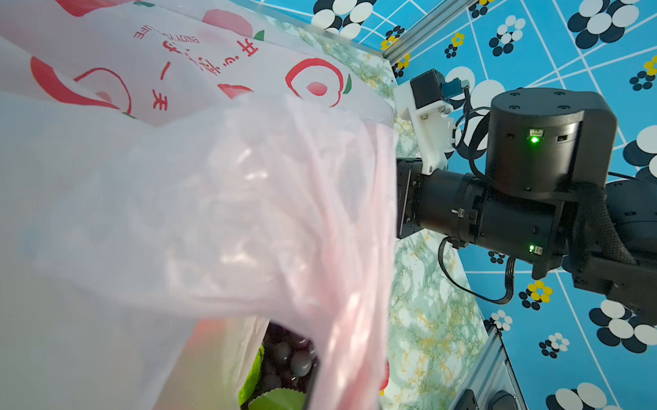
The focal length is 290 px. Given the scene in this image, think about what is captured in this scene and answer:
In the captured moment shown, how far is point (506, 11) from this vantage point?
0.599 m

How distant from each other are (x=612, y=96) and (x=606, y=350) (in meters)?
0.482

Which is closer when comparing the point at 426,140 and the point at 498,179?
the point at 498,179

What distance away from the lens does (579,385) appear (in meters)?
0.655

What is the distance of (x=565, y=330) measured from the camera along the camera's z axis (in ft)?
2.131

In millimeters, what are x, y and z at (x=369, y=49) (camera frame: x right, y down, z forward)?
(109, -385, 729)

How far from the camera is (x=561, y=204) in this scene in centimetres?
19.8

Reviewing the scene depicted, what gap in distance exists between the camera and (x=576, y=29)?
1.732 feet

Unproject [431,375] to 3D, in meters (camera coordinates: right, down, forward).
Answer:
(0.181, 0.273, 0.531)

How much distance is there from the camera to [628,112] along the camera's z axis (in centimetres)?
50.6

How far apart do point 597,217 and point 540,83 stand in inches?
21.97

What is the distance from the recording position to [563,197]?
0.192 meters

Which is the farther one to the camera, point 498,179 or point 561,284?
point 561,284

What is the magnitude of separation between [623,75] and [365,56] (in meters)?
0.502

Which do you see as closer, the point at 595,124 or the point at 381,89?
the point at 595,124

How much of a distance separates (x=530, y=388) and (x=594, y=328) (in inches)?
8.34

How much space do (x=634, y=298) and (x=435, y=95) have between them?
188 mm

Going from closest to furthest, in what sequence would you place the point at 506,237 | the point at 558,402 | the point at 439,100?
the point at 506,237, the point at 439,100, the point at 558,402

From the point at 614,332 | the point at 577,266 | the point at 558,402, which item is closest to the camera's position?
the point at 577,266

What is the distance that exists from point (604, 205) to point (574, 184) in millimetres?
20

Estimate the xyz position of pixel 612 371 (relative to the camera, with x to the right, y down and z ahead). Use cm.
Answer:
(58.1, 31.7, 60.9)

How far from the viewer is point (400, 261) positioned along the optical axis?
55.7 cm

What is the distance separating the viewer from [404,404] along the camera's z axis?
46.9 cm
